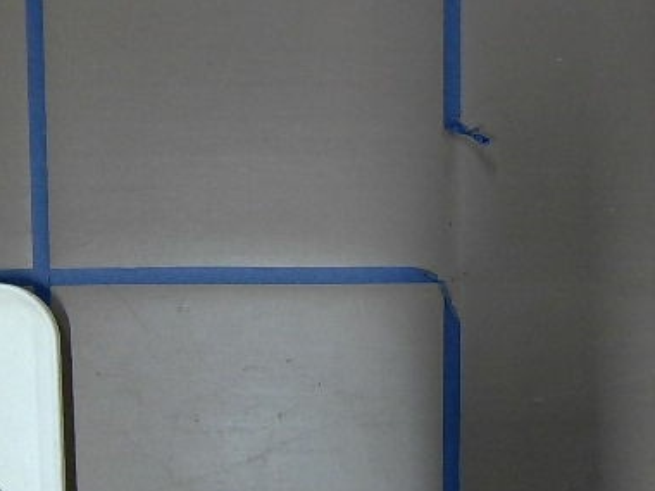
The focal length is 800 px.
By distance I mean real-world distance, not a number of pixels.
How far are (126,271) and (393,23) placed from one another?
212mm

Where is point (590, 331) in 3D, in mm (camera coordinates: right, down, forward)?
(154, 51, 455)

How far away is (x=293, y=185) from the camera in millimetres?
467

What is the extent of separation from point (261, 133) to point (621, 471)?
291mm

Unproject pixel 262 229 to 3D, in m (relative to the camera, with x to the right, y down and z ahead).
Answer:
(-0.037, -0.009, 0.471)

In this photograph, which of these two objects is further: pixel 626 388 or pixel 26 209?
pixel 26 209

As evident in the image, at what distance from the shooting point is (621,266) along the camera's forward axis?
450 millimetres

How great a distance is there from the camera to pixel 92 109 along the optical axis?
47.6cm

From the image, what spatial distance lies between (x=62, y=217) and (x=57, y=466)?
0.146 meters

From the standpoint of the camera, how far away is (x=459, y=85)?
0.452 m

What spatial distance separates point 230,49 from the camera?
0.464m

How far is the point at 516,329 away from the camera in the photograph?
459mm

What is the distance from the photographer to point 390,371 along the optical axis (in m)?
0.469

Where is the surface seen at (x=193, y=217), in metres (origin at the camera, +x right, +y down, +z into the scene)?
(-0.077, -0.016, 0.475)

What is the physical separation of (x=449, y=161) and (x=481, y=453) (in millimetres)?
174

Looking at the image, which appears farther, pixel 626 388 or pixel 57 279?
pixel 57 279

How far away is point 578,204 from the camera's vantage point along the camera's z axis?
1.476 feet

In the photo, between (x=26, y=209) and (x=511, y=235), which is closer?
(x=511, y=235)

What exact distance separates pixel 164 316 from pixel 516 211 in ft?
0.703

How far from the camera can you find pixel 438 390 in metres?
0.467

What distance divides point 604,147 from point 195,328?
10.25 inches
